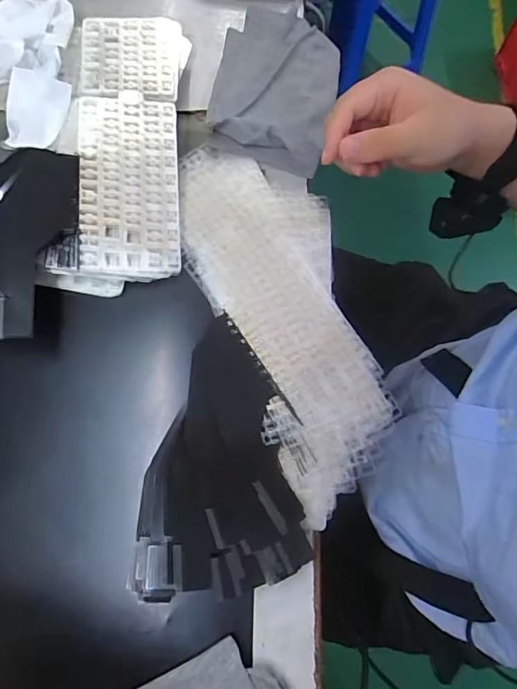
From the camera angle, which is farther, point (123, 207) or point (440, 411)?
point (440, 411)

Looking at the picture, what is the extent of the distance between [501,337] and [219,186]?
11.33 inches

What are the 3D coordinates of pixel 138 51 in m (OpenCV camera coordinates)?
(-0.107, -0.260, 0.403)

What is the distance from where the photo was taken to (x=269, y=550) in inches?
12.19

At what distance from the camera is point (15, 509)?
340mm

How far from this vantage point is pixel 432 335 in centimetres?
56.2

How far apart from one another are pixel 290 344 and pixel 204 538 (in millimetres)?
151

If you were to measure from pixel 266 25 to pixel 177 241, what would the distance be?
0.248 metres

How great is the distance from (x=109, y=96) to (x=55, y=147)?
6.3 centimetres

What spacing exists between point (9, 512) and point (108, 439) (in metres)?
0.088

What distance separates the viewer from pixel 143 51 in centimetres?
40.5

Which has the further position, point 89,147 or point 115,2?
point 115,2

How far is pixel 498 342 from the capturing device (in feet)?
1.358

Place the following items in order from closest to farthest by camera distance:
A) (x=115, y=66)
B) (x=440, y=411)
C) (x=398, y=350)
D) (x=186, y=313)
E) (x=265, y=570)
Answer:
(x=265, y=570), (x=186, y=313), (x=115, y=66), (x=440, y=411), (x=398, y=350)

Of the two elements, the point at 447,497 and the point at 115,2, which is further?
the point at 115,2

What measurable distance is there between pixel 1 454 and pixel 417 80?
41.5cm

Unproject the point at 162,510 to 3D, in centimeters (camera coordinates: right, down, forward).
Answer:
(-6.7, 11.6, 31.7)

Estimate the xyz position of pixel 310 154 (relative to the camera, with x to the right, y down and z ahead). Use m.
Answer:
(0.045, -0.167, 0.399)

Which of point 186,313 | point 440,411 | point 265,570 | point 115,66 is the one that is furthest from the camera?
point 440,411

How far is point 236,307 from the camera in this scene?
1.168 feet

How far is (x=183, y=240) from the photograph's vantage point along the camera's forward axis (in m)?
0.378

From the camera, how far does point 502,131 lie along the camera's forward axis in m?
0.352

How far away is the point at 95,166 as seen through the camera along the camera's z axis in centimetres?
36.3
